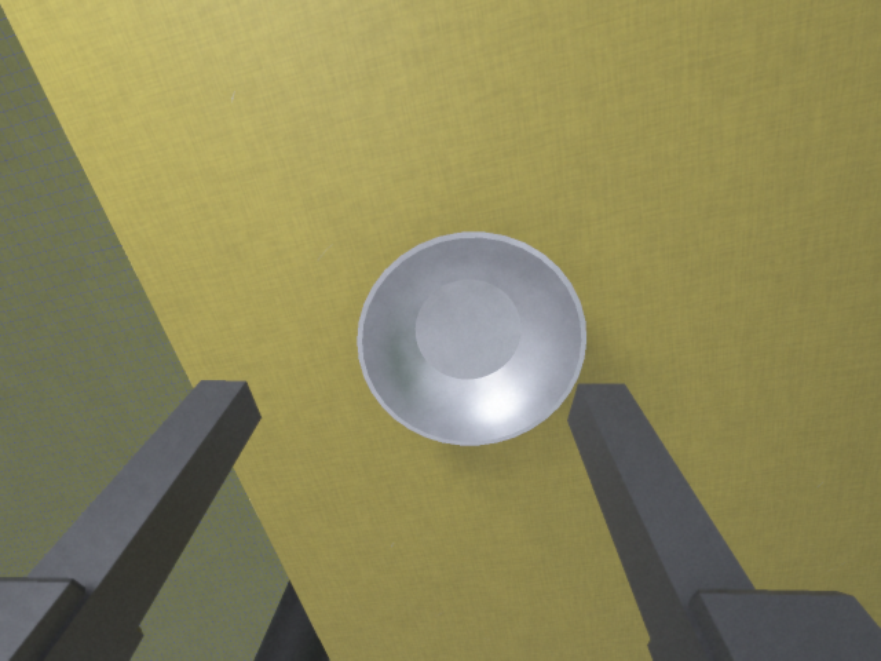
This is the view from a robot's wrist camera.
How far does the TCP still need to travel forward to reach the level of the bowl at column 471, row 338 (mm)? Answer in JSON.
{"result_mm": 121}
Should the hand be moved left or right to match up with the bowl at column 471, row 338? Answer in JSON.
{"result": "right"}
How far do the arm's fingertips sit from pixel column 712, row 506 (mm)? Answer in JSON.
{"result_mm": 320}
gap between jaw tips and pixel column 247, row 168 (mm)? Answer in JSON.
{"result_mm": 196}
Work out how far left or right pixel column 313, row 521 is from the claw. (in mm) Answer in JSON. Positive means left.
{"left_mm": 106}
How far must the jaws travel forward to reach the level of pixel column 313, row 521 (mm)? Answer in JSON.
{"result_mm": 82}
